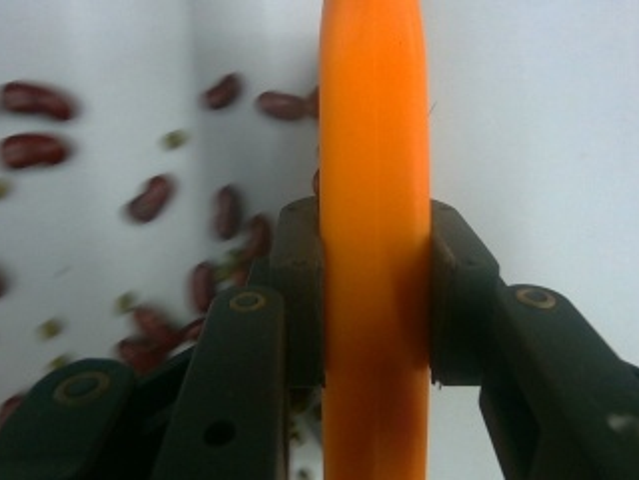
**Question:** What's the depth to the spot at (376, 199)?
**Answer:** Roughly 0.076 m from the viewpoint.

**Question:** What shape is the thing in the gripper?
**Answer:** It is long, straight and narrow, like a bar.

**Question:** From where this photo was taken, how far away is the spot at (634, 309)?
**Answer:** Estimated at 0.233 m.

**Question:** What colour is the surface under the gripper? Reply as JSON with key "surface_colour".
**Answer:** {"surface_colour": "white"}

**Question:** Measure the spot at (634, 309) to the spot at (376, 199), straight line.
**Answer:** It comes to 0.232 m.

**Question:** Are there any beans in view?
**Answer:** Yes, there are beans in view.

**Question:** How far into the scene is the spot at (264, 63), counting from the camera?
**Answer:** The camera is 0.139 m from the spot at (264, 63).

